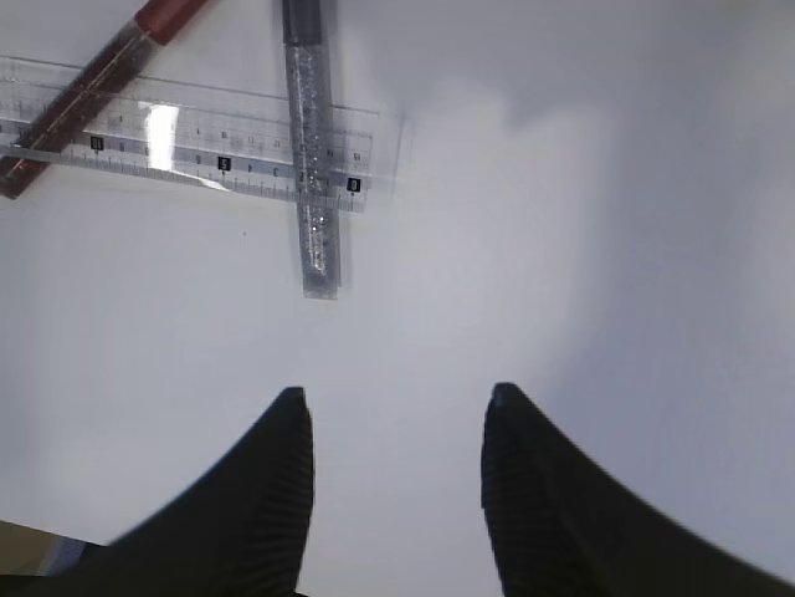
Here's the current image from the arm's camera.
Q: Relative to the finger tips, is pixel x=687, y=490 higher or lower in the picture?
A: lower
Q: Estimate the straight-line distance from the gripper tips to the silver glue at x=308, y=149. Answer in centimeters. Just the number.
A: 13.2
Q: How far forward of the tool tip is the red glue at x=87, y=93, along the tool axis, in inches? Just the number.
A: 5.6
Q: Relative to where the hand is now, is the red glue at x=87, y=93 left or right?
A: left
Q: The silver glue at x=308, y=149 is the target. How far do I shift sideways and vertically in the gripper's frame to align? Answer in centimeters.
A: left 2.9 and up 2.2
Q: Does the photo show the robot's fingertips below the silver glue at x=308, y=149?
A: yes
